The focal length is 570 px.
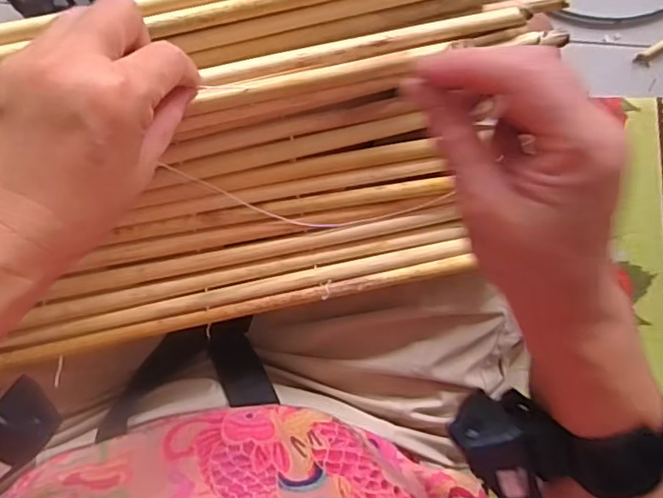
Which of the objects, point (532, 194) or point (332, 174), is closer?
point (532, 194)

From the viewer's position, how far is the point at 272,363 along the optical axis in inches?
17.46

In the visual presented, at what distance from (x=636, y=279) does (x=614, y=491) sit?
1.322 feet

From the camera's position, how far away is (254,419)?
34.3cm

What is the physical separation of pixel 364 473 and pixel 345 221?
0.487 feet

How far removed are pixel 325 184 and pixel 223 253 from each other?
0.080 m

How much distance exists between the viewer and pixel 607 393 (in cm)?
26.6

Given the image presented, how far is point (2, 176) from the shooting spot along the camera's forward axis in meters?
0.211

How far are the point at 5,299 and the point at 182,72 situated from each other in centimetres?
12.1

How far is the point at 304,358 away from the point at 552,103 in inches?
11.19

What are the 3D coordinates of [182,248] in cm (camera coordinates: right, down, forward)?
(-9.6, -0.1, 35.8)

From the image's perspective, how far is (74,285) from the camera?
13.86 inches

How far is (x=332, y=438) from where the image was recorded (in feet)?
1.088

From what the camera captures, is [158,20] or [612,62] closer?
[158,20]

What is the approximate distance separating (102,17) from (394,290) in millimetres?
266

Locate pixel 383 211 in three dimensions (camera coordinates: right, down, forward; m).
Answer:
(0.033, -0.025, 0.372)

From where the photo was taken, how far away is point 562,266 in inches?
9.28

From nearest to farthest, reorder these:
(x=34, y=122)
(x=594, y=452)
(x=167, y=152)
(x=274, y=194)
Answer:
1. (x=34, y=122)
2. (x=594, y=452)
3. (x=167, y=152)
4. (x=274, y=194)

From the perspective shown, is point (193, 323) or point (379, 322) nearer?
point (193, 323)

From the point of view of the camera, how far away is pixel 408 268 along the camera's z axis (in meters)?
0.382

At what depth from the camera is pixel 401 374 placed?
424mm

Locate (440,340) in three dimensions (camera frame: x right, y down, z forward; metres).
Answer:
(0.076, 0.063, 0.419)

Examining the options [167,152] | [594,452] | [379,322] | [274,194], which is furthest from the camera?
[379,322]
